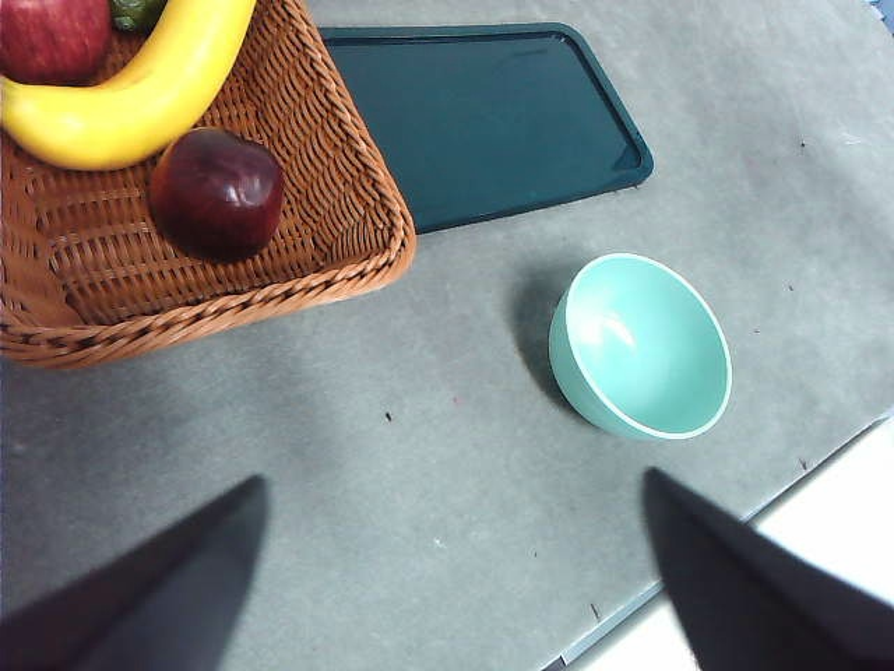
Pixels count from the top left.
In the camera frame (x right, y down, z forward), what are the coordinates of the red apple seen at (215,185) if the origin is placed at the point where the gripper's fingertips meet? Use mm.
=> (-111, -98, 166)
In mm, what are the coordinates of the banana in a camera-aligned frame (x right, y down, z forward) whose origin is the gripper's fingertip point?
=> (-164, -129, 175)
